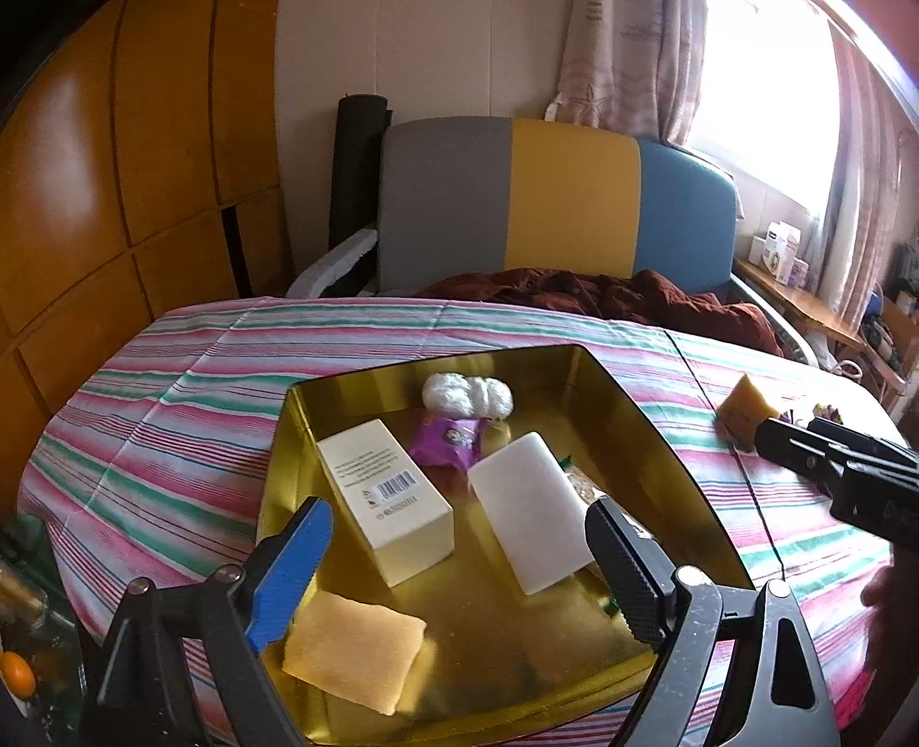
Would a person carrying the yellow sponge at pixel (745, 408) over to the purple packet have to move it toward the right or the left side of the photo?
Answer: Left
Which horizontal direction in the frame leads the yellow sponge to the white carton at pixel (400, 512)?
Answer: Left
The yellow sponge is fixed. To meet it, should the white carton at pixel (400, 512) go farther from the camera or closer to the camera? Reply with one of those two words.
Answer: Farther
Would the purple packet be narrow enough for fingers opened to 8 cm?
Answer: Yes
